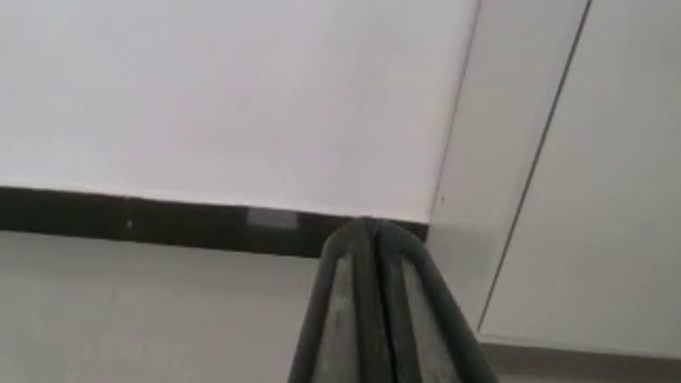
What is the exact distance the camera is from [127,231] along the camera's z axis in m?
0.831

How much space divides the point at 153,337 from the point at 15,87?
307mm

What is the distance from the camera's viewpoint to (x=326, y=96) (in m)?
0.760

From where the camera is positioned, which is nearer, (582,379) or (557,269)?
(557,269)

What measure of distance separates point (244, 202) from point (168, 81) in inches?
6.60

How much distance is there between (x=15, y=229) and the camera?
82.3 cm

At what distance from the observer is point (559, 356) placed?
76.3cm

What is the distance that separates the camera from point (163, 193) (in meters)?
0.815

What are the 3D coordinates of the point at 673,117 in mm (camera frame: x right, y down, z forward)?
(234, -51, 499)

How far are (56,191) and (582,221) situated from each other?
0.584 meters

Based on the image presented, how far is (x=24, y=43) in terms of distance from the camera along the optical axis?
71.7cm

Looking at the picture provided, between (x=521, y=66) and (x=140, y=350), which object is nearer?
(x=521, y=66)

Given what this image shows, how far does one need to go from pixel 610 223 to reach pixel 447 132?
10.59 inches

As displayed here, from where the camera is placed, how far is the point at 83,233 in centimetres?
83.1

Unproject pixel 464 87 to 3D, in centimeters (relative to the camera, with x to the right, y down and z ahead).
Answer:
(12.6, -10.5, 73.1)

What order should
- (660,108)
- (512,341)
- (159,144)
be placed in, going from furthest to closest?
(159,144)
(512,341)
(660,108)

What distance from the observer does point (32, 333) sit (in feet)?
2.356

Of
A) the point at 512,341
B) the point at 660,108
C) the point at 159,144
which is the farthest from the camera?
the point at 159,144

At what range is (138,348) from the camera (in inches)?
28.43

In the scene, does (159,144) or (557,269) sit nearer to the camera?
(557,269)

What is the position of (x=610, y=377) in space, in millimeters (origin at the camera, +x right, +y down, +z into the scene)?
(300, 208, 756)

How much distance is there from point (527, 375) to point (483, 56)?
34.3 centimetres

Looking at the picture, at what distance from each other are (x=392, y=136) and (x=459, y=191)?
118 mm
